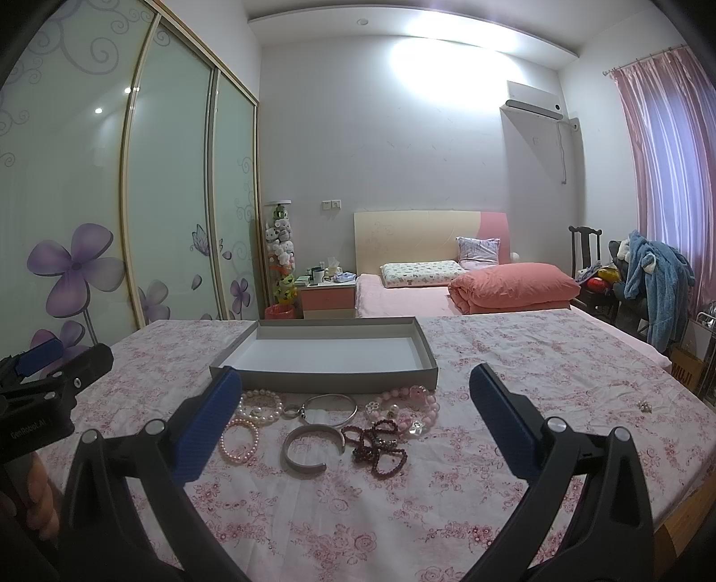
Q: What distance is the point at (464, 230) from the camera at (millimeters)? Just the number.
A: 2366
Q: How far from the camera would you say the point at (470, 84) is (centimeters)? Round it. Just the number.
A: 207
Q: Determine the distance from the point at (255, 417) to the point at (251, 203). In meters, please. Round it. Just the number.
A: 2.33
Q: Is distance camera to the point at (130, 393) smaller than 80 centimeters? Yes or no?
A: yes
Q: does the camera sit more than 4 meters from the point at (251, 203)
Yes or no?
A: no
